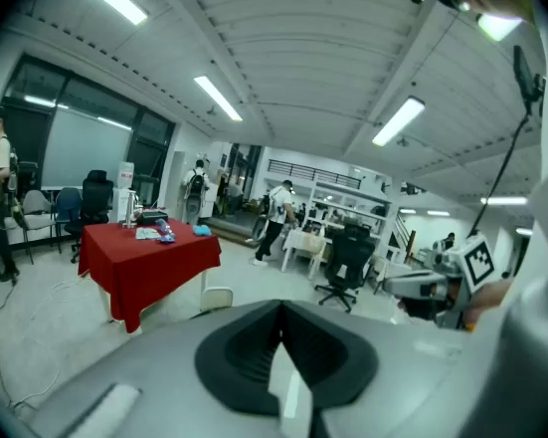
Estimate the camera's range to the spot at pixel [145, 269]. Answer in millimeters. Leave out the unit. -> 598
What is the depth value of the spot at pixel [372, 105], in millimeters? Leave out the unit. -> 1592
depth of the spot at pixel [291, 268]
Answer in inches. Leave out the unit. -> 112.1
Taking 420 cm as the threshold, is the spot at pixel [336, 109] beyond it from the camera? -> Nope
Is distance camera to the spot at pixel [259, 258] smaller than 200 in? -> Yep
